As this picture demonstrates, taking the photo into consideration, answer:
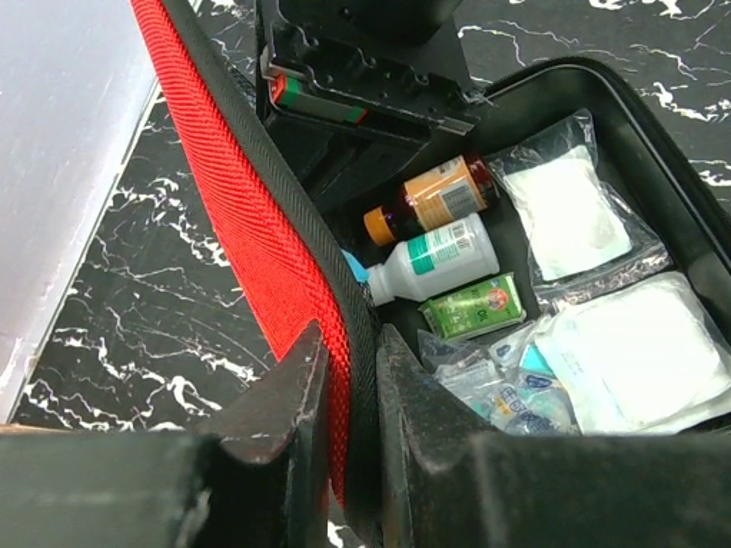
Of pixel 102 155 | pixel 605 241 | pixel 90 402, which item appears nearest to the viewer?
pixel 605 241

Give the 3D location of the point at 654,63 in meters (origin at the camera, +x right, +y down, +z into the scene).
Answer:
(0.224, -0.163, 0.430)

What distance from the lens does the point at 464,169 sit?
40.3cm

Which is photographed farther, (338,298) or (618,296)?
(618,296)

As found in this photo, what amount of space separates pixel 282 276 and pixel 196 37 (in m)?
0.07

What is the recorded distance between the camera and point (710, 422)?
32.1 cm

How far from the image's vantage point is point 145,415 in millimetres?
497

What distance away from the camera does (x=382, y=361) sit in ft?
0.38

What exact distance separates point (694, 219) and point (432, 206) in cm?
16.7

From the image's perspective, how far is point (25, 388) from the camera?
55.7 cm

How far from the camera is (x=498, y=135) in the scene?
416mm

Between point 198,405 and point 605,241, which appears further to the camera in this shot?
point 198,405

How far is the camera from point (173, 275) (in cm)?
53.3

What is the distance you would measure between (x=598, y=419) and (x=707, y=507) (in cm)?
33.3

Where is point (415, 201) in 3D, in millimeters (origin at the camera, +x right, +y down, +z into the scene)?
(37, -54, 412)

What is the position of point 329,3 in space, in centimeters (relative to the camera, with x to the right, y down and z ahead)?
(-1.1, -8.3, 17.1)

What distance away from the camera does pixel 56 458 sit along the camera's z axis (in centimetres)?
3.3

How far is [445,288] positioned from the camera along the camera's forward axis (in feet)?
1.31

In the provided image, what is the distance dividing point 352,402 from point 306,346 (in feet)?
0.05

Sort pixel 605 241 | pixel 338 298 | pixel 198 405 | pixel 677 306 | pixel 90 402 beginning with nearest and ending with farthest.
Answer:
pixel 338 298 → pixel 677 306 → pixel 605 241 → pixel 198 405 → pixel 90 402

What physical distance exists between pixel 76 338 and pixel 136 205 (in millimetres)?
146

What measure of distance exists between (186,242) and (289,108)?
39.7 centimetres
